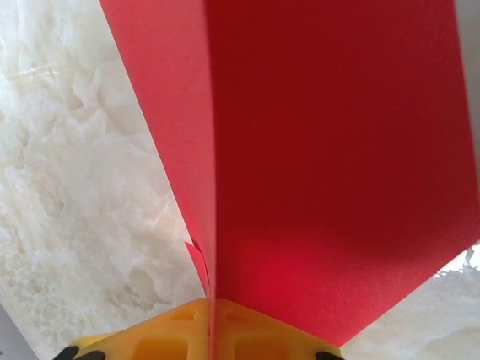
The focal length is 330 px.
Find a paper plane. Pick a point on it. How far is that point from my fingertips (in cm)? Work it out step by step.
Where the fingertips would meet: at (212, 315), depth: about 9.3 cm
Paper plane: at (320, 153), depth: about 8.7 cm
Forward = object depth - fingertip depth = 8.7 - 9.3 = -0.6 cm
Right of the fingertips: about 2.8 cm
Down from the fingertips: about -4.5 cm
Distance = sqrt(forward^2 + right^2 + down^2) = sqrt((-0.6)^2 + 2.8^2 + (-4.5)^2) = 5.3 cm
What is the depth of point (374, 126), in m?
0.077
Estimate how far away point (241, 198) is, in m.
0.106
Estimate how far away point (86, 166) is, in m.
0.169
